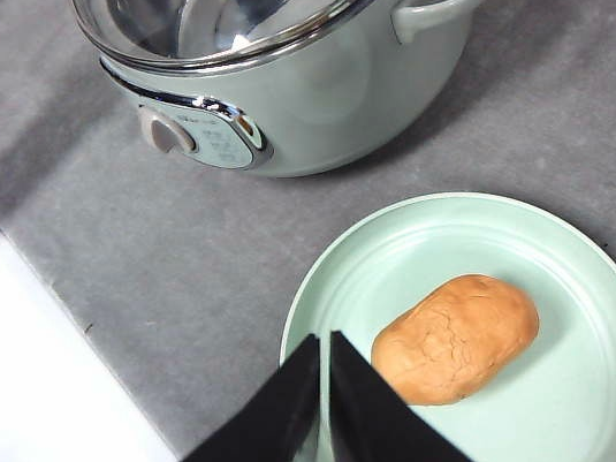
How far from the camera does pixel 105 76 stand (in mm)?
492

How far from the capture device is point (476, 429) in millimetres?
286

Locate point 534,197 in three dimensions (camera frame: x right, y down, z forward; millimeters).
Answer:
(143, -21, 325)

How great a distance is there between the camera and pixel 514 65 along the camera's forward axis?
363mm

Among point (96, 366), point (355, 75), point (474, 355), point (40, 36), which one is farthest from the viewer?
point (40, 36)

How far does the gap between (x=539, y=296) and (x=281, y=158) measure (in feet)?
0.57

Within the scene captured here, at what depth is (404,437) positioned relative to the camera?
0.260 ft

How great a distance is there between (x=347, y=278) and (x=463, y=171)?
0.352ft

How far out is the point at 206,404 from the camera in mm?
346

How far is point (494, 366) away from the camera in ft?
0.84

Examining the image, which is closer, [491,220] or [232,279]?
[491,220]

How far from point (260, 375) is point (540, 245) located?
7.52 inches

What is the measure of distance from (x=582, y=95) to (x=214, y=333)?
0.29 m

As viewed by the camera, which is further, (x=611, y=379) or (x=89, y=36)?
(x=89, y=36)

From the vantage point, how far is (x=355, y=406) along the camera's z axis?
0.09 metres

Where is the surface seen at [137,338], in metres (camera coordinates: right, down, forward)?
(-0.122, 0.077, 0.380)

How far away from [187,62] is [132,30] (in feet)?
0.32

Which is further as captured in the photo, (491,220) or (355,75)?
(491,220)

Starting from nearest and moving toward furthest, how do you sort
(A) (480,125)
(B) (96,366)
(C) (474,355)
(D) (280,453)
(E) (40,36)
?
(D) (280,453)
(C) (474,355)
(A) (480,125)
(B) (96,366)
(E) (40,36)

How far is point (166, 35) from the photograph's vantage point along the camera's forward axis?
1.289ft

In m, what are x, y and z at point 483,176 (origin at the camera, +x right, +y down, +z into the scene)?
(0.116, -0.036, 0.341)

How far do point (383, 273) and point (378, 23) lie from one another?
0.15 metres

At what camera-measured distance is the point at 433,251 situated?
0.33 metres
